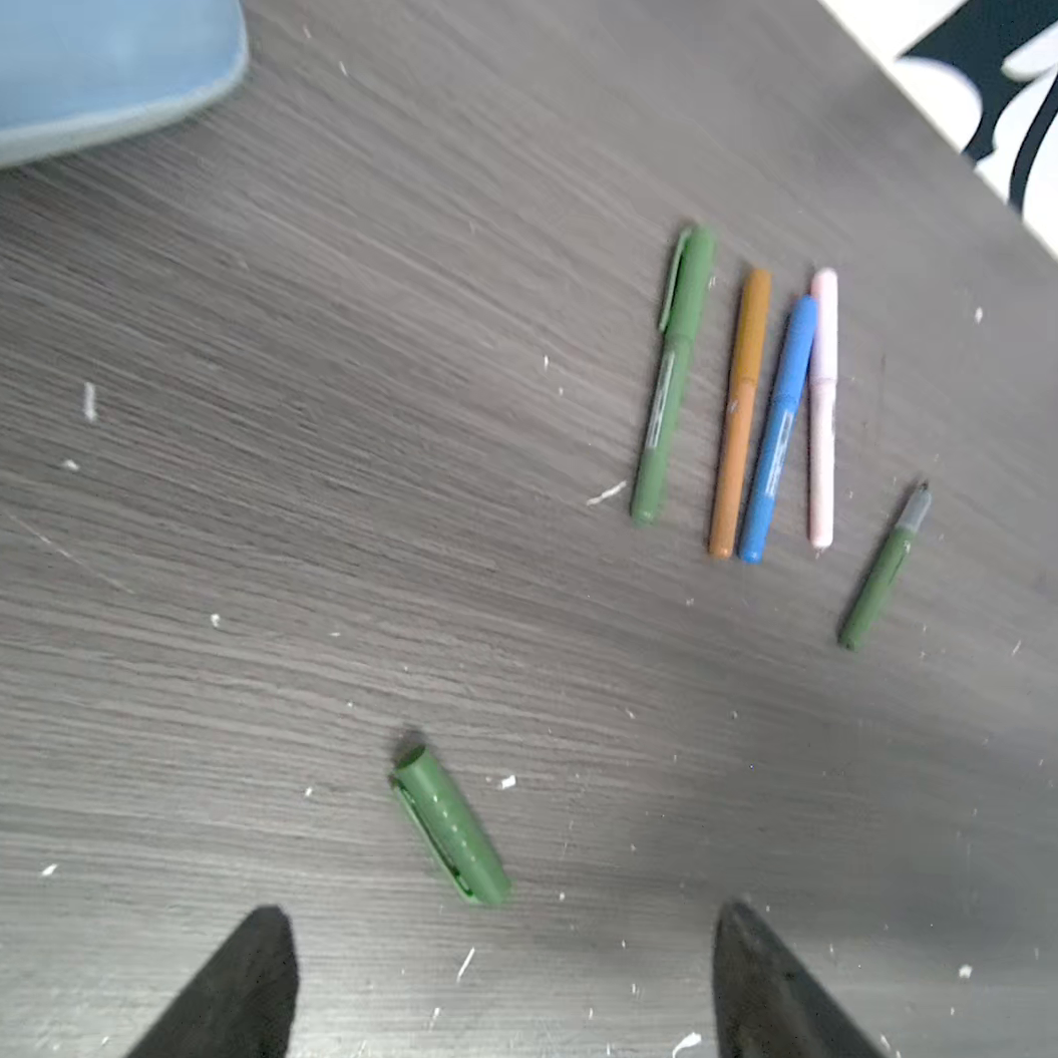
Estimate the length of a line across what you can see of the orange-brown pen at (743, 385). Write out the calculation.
Actual size ≈ 14.0 cm
Endpoints: (720, 558), (759, 270)
Size in the image = sqrt((759 - 720)^2 + (558 - 270)^2) = 291 px
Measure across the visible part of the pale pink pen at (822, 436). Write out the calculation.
Actual size ≈ 14.6 cm
Endpoints: (820, 552), (825, 268)
Size in the image = sqrt((825 - 820)^2 + (552 - 268)^2) = 284 px
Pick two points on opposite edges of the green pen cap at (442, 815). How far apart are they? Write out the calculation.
Actual size ≈ 6.1 cm
Endpoints: (404, 755), (499, 904)
Size in the image = sqrt((499 - 404)^2 + (904 - 755)^2) = 177 px
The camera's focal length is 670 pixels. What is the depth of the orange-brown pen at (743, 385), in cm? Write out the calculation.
Distance from the camera = focal length * actual size / size in the image = 670 * 14.0 / 291 = 32.2 cm
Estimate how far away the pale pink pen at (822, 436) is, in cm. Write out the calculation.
Distance from the camera = focal length * actual size / size in the image = 670 * 14.6 / 284 = 34.4 cm
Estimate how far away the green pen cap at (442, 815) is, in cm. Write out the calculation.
Distance from the camera = focal length * actual size / size in the image = 670 * 6.1 / 177 = 23.1 cm
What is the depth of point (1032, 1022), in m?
0.41
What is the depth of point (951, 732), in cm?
39.4
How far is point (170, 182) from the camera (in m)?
0.21
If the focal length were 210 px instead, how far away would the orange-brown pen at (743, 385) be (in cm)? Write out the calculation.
Distance from the camera = focal length * actual size / size in the image = 210 * 14.0 / 291 = 10.1 cm
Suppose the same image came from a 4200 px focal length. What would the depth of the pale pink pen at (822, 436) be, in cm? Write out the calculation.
Distance from the camera = focal length * actual size / size in the image = 4200 * 14.6 / 284 = 215.9 cm
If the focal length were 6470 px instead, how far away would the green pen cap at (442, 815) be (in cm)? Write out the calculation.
Distance from the camera = focal length * actual size / size in the image = 6470 * 6.1 / 177 = 223.0 cm
